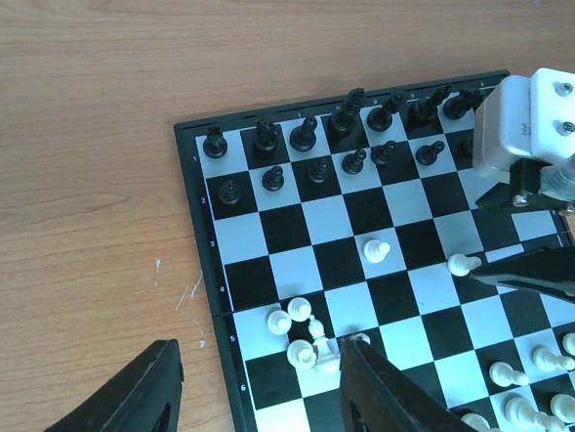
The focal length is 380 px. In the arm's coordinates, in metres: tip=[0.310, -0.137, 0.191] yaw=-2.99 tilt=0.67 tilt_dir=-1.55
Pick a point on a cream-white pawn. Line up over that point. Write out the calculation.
Cream-white pawn: pixel (543, 358)
Spot straight below the gripper: (236, 334)
Gap right in the image ~ 0.213 m
Gap up in the image ~ -0.017 m
Image right, in the arm's axes = (cos(yaw), sin(yaw)) = (cos(-2.99), sin(-2.99)) = (-0.989, -0.151)
Image up, in the arm's axes = (-sin(yaw), cos(yaw)) = (0.151, -0.989)
Move = gap right * image right + gap up * image up = 0.213 * (-0.989, -0.151) + (-0.017) * (0.151, -0.989) = (-0.213, -0.015) m
Target = tip + move = (0.310, -0.137) + (-0.213, -0.015) = (0.097, -0.152) m
Distance to move = sqrt((-0.213)**2 + (-0.015)**2) = 0.214 m
Lined up before moving (within 0.02 m)? 0.214 >= 0.02, so no
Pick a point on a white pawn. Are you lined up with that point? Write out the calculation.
White pawn: pixel (502, 374)
Spot straight below the gripper: (236, 334)
Gap right in the image ~ 0.180 m
Gap up in the image ~ -0.027 m
Image right, in the arm's axes = (cos(yaw), sin(yaw)) = (cos(-2.99), sin(-2.99)) = (-0.989, -0.151)
Image up, in the arm's axes = (-sin(yaw), cos(yaw)) = (0.151, -0.989)
Move = gap right * image right + gap up * image up = 0.180 * (-0.989, -0.151) + (-0.027) * (0.151, -0.989) = (-0.182, 0.000) m
Target = tip + move = (0.310, -0.137) + (-0.182, 0.000) = (0.128, -0.137) m
Distance to move = sqrt((-0.182)**2 + 0.000**2) = 0.182 m
Lined up (within 0.02 m)? 0.182 >= 0.02, so no
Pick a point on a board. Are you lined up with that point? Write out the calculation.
Board: pixel (289, 242)
Spot straight below the gripper: (236, 334)
Gap right in the image ~ 0.037 m
Gap up in the image ~ 0.061 m
Image right, in the arm's axes = (cos(yaw), sin(yaw)) = (cos(-2.99), sin(-2.99)) = (-0.989, -0.151)
Image up, in the arm's axes = (-sin(yaw), cos(yaw)) = (0.151, -0.989)
Move = gap right * image right + gap up * image up = 0.037 * (-0.989, -0.151) + 0.061 * (0.151, -0.989) = (-0.027, -0.066) m
Target = tip + move = (0.310, -0.137) + (-0.027, -0.066) = (0.283, -0.203) m
Distance to move = sqrt((-0.027)**2 + (-0.066)**2) = 0.071 m
Lined up (within 0.02 m)? 0.071 >= 0.02, so no
